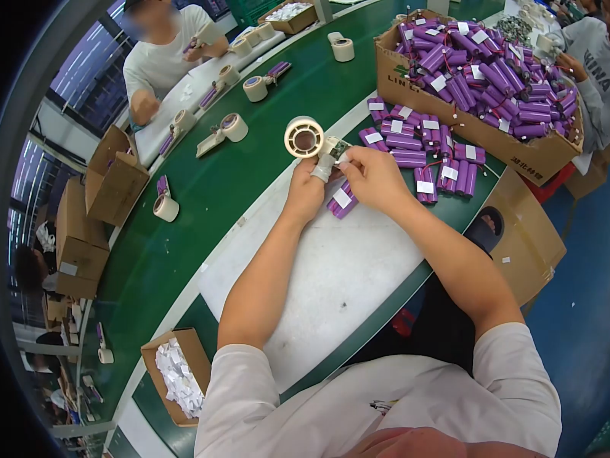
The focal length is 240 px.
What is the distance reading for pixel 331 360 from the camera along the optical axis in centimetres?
35.0

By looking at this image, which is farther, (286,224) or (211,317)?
(211,317)

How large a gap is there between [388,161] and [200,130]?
590 mm

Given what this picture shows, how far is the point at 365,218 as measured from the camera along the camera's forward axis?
0.386m

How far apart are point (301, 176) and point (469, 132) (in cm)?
32.6

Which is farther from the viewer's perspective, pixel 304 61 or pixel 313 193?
pixel 304 61

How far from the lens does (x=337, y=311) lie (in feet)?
1.191

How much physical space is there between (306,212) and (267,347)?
259 mm

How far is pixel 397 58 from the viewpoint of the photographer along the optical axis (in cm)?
29.6

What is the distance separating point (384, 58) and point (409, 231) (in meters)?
0.307

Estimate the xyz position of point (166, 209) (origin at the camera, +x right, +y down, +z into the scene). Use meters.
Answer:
(-0.348, -0.047, 0.508)

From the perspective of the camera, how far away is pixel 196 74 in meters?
0.688

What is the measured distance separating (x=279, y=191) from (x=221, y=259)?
0.183 metres

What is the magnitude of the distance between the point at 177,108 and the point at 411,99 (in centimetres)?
71.0

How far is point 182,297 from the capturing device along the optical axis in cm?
47.2

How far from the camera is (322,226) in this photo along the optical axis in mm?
408

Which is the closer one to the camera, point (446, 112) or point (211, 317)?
point (446, 112)

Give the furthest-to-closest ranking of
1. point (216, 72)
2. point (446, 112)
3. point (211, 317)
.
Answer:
point (216, 72) > point (211, 317) > point (446, 112)

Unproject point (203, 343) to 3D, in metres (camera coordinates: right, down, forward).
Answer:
(-0.229, 0.243, 0.431)

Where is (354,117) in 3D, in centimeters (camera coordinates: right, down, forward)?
(10.1, -24.0, 45.5)

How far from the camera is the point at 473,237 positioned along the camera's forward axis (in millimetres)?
636

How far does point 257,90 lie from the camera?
525 mm

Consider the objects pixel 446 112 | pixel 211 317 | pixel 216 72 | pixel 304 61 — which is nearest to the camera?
pixel 446 112
